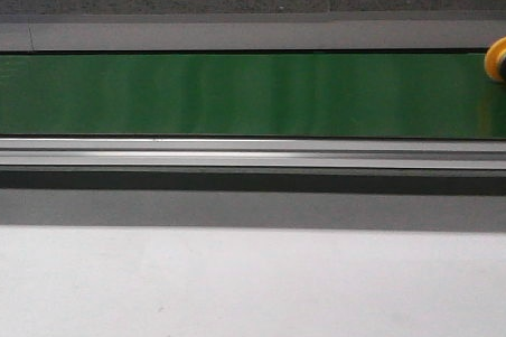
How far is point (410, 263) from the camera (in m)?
0.342
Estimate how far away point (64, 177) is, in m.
0.439
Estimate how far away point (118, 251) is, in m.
0.358
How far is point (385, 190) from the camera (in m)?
0.414
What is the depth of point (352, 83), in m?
0.426
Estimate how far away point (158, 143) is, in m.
0.365
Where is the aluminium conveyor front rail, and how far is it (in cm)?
(66, 153), 36.9 cm
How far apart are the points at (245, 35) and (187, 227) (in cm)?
36.0
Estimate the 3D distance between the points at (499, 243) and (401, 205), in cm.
6.9
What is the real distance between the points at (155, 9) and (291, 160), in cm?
36.9
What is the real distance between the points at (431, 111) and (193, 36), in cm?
37.8
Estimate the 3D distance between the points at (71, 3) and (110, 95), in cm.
29.5
